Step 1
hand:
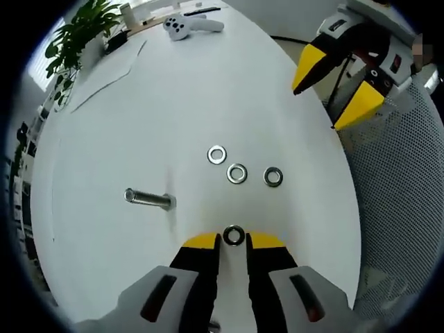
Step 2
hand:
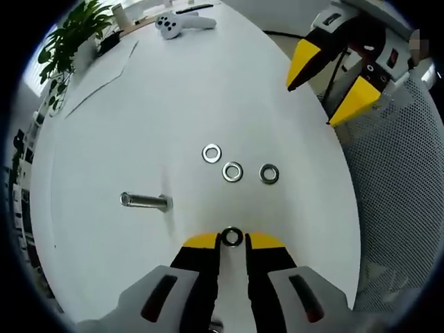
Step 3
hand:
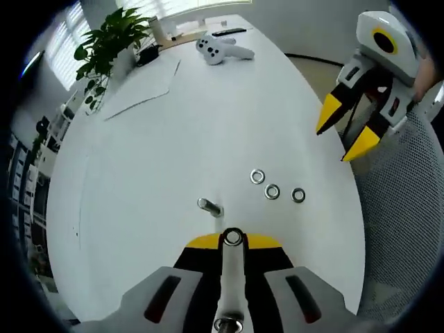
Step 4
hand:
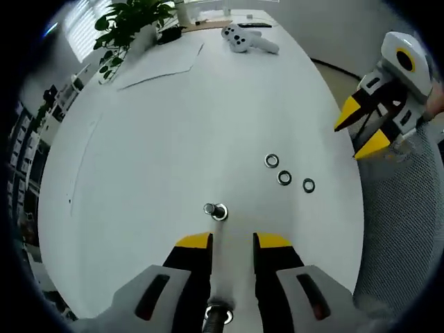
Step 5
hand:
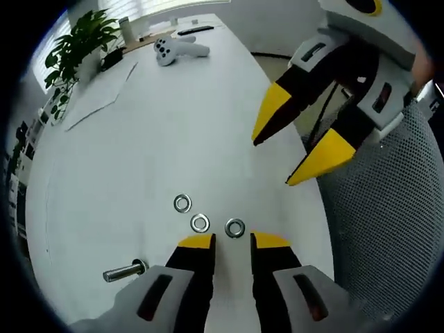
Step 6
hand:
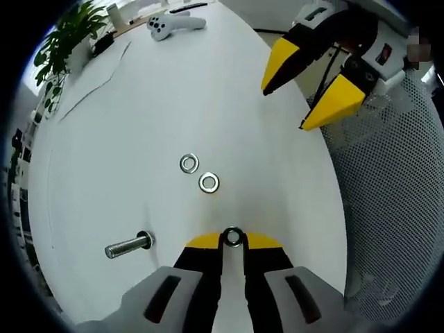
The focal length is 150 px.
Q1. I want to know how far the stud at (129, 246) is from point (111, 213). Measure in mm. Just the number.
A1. 73

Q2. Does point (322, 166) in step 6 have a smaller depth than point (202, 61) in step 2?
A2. Yes.

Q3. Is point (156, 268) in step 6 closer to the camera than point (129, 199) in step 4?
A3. Yes.

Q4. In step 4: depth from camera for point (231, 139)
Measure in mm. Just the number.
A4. 203

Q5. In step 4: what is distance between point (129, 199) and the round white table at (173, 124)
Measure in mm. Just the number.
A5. 139

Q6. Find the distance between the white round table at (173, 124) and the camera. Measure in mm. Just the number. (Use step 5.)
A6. 188

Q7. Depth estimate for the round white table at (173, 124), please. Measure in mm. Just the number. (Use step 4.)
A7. 222

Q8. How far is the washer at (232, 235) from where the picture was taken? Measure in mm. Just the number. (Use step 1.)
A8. 124

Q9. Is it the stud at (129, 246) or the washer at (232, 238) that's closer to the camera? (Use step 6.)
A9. stud

